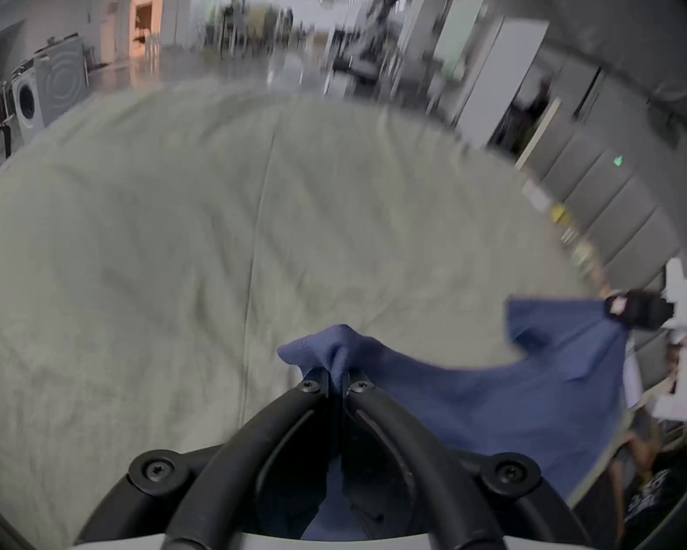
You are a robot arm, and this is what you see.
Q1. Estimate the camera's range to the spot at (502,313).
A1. 35.7 centimeters

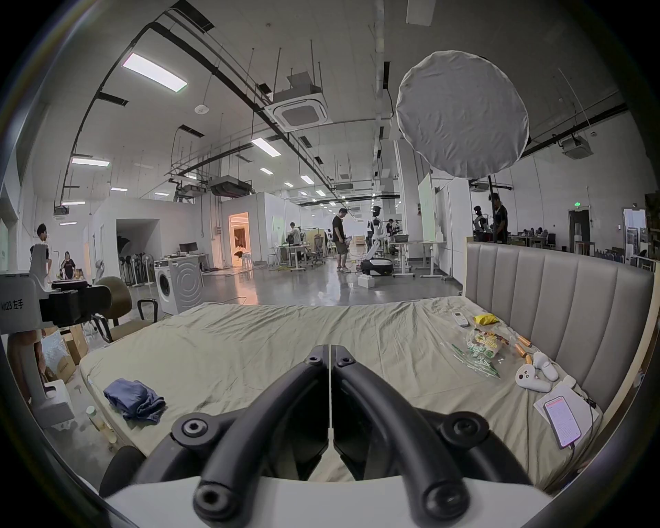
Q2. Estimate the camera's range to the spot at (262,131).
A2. 407.7 centimeters

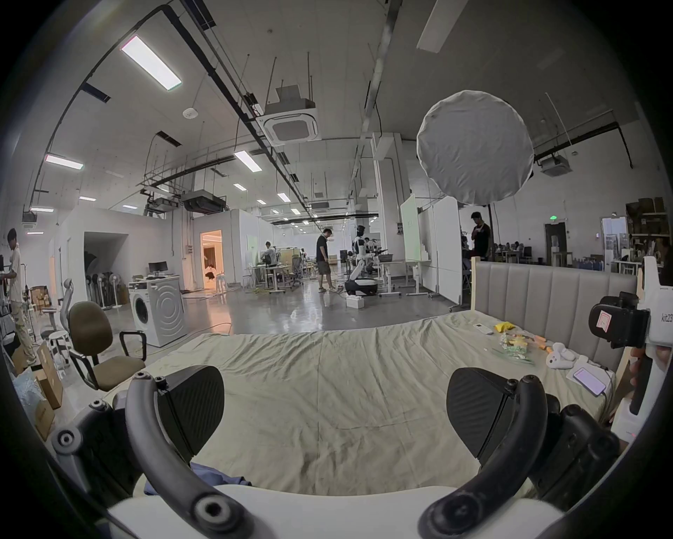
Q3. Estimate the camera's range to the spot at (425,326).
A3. 100.3 centimeters

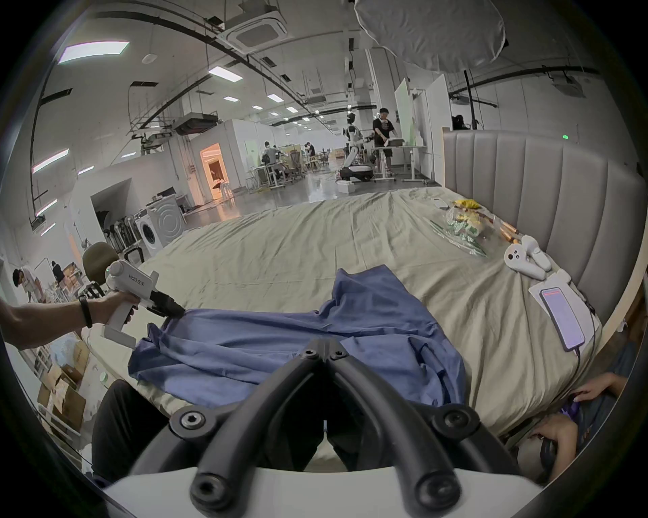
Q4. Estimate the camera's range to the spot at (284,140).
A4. 562.0 centimeters

